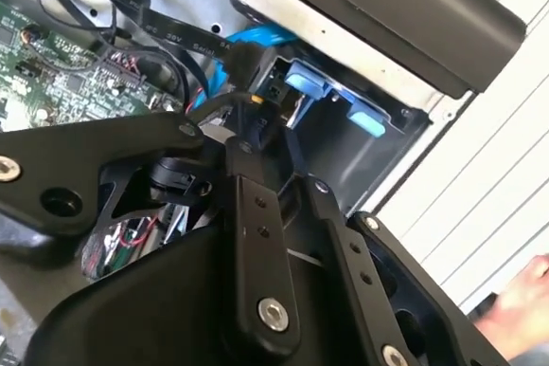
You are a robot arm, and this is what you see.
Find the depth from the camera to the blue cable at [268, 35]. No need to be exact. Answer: about 0.14m
